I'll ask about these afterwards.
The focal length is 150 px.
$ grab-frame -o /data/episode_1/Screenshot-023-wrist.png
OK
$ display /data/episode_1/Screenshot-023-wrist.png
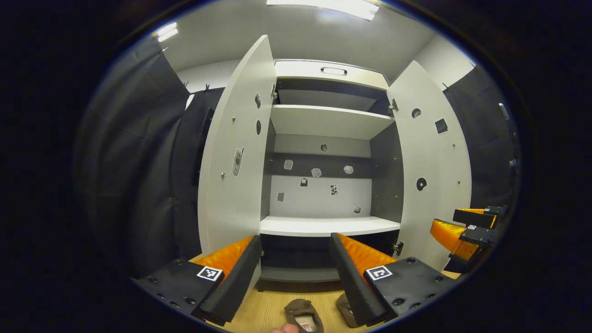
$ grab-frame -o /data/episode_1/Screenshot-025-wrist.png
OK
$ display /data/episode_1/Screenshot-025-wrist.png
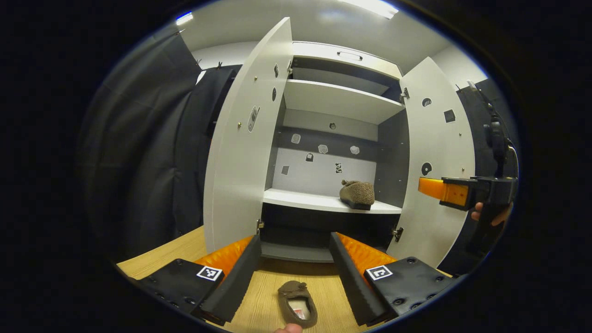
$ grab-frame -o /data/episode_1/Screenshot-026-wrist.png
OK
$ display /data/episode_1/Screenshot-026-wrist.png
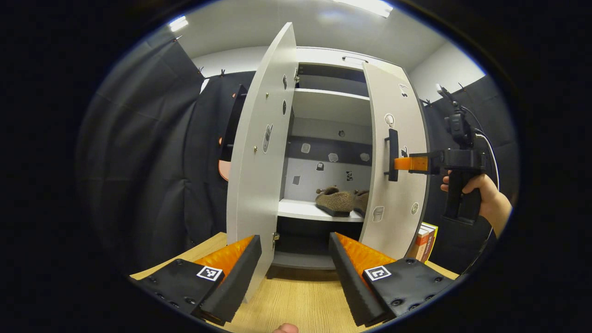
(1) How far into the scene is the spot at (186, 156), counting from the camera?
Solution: 89.4 centimeters.
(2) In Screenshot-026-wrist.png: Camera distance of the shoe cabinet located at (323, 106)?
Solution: 65.0 centimeters.
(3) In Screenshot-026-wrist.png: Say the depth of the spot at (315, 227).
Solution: 78.5 centimeters.
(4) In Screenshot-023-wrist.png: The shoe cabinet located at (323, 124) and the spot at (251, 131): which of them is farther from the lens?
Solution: The shoe cabinet located at (323, 124).
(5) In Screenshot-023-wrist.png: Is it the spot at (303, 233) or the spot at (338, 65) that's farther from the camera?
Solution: The spot at (338, 65).
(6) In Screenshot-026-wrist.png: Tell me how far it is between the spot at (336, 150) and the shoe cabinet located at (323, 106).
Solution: 27.7 centimeters.
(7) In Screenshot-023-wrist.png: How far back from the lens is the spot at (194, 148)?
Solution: 101.5 centimeters.
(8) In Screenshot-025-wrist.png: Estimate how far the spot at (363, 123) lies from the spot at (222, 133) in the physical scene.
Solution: 83.0 centimeters.
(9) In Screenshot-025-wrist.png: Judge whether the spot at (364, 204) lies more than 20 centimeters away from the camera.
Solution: Yes.
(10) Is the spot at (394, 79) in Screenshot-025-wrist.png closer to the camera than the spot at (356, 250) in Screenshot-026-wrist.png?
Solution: No.
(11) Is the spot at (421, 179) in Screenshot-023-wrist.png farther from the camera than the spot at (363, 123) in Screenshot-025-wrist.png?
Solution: No.
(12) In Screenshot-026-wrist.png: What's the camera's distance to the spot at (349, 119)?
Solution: 75.1 centimeters.
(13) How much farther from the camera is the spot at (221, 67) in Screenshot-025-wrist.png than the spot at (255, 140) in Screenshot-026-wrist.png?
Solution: 83.5 centimeters.
